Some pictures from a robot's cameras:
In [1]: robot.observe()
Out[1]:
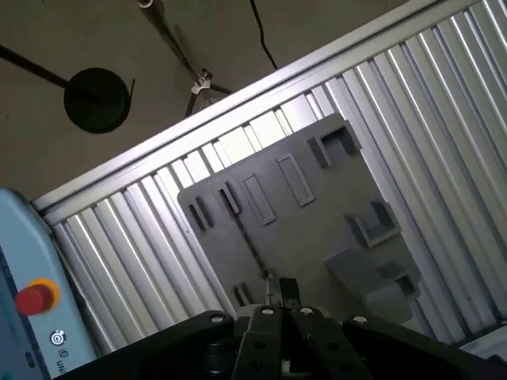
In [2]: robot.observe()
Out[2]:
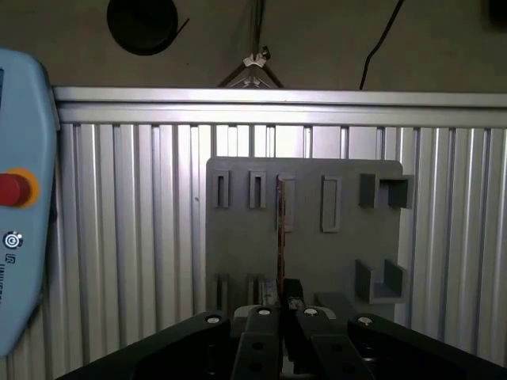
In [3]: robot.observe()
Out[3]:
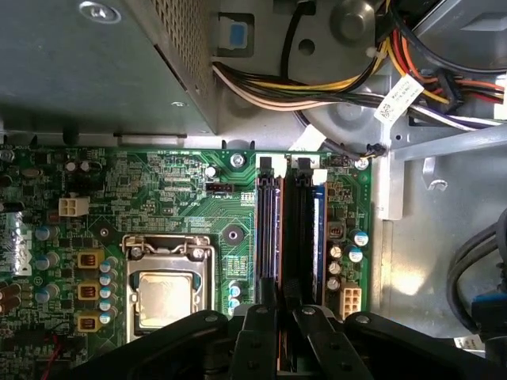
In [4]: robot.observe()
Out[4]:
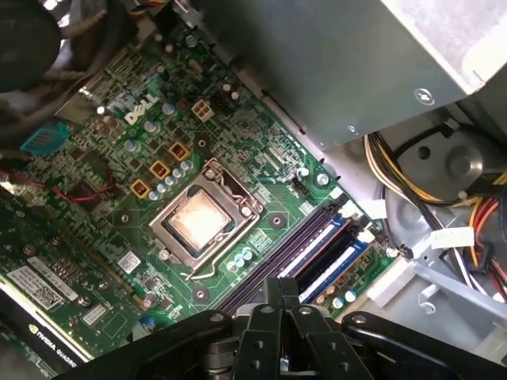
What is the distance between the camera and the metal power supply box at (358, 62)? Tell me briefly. Maybe 106 mm.
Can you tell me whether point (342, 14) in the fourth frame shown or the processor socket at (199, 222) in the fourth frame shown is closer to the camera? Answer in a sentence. Point (342, 14) in the fourth frame shown is closer to the camera.
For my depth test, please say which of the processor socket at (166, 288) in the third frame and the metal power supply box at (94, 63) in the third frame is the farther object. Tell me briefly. The processor socket, I'd say.
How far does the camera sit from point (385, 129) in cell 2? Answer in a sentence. That's 333 mm.
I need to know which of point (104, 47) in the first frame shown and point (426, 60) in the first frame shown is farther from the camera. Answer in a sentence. Point (104, 47) in the first frame shown is deeper.
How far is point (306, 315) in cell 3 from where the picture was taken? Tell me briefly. Roughly 116 mm.
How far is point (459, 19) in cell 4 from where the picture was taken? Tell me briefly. Roughly 77 mm.
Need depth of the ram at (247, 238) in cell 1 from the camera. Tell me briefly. About 349 mm.
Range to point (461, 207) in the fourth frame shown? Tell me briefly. Estimated at 216 mm.
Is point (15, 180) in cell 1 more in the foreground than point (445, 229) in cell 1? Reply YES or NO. NO.
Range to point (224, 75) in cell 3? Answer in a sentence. That's 166 mm.
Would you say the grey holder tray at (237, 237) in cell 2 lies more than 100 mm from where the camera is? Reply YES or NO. YES.
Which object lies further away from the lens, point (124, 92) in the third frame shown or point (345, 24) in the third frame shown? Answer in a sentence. Point (345, 24) in the third frame shown is the more distant one.
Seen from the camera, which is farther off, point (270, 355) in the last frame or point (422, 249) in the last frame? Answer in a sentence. That would be point (422, 249) in the last frame.
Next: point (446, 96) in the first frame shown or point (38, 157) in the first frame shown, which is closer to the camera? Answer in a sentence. Point (446, 96) in the first frame shown is closer to the camera.
